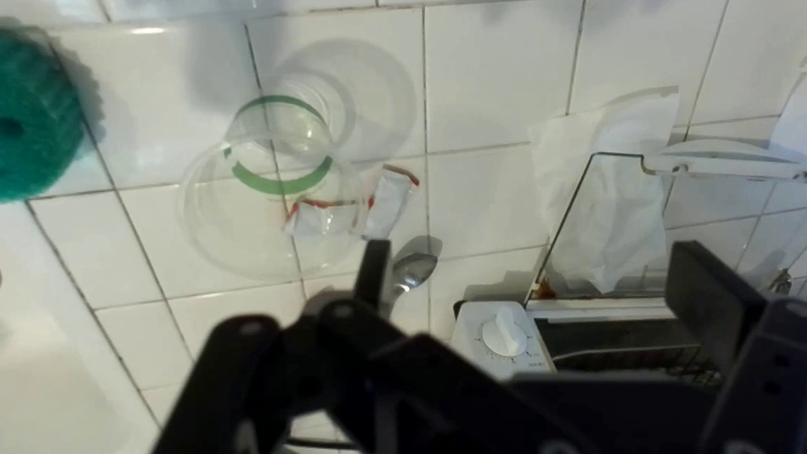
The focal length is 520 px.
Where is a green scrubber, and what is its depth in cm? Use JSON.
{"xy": [24, 115], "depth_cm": 28.6}
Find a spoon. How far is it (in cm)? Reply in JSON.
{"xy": [414, 270], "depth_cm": 43.4}
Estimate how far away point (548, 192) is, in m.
0.436
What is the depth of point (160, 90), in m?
0.331
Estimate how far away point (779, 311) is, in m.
0.115
